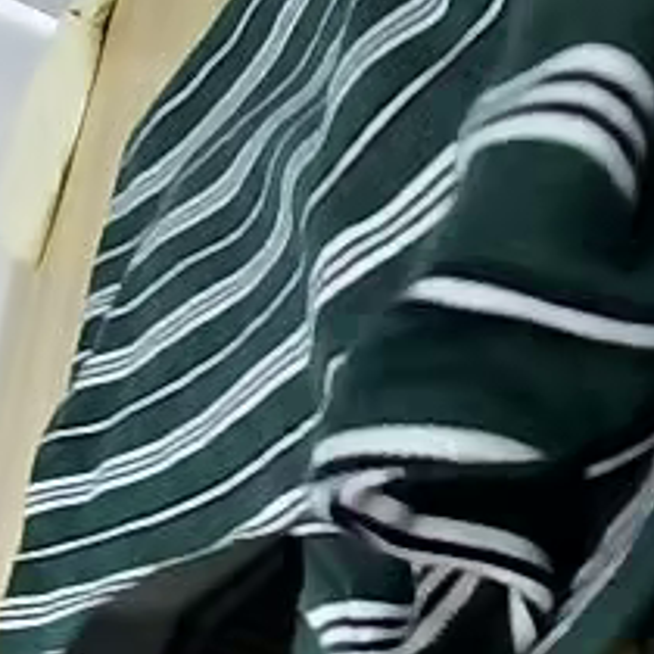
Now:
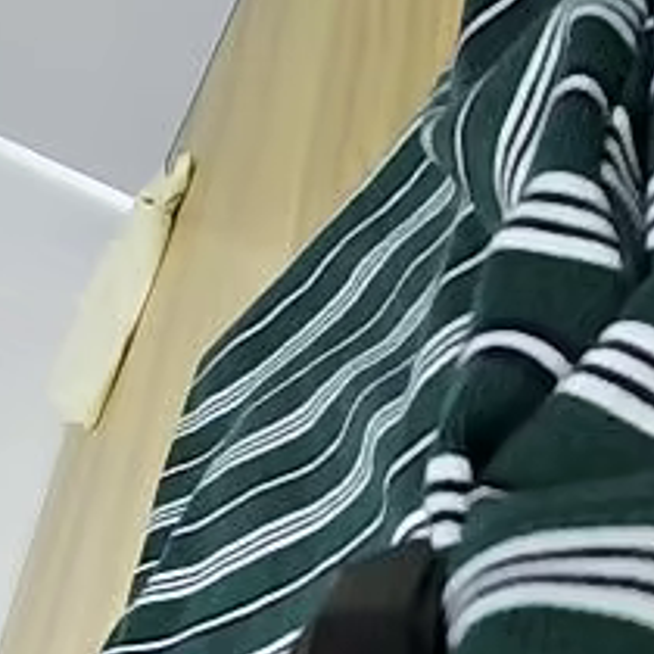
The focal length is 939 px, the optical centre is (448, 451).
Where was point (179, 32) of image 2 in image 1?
out of view
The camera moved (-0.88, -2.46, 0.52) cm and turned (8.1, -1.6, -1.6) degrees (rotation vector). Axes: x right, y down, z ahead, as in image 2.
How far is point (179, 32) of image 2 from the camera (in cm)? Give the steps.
Same point in image 1: out of view, so can't triangulate
Estimated depth ≈ 78.6 cm
